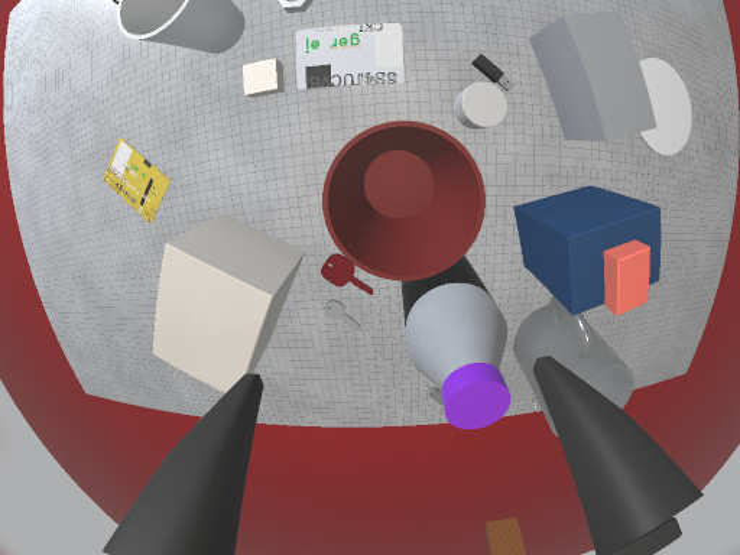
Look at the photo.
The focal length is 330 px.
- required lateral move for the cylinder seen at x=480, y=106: right
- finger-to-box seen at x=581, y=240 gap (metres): 0.148
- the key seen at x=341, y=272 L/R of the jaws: left
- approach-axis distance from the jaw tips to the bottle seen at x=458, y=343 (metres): 0.040
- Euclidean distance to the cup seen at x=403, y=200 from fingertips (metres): 0.186
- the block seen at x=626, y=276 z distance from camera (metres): 0.158
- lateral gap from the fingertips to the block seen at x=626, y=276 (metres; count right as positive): 0.149
